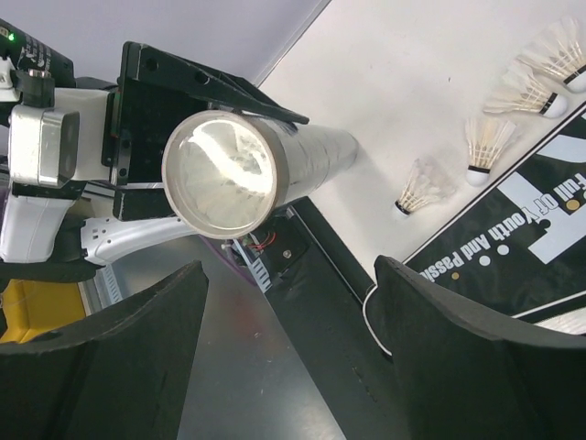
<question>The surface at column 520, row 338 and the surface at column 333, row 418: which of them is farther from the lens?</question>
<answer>The more distant is the surface at column 333, row 418.</answer>
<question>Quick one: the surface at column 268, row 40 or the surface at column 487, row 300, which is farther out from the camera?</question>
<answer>I think the surface at column 268, row 40.</answer>
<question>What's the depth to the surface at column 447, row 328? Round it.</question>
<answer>About 0.08 meters from the camera.</answer>
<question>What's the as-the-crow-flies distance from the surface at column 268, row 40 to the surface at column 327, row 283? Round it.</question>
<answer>Close to 0.52 meters.</answer>
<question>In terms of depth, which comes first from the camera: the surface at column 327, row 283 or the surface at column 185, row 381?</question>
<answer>Going with the surface at column 185, row 381.</answer>
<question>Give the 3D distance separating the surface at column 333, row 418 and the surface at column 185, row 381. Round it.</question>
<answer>Roughly 0.45 meters.</answer>
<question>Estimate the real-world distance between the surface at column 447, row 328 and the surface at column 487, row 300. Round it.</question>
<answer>Approximately 0.40 meters.</answer>
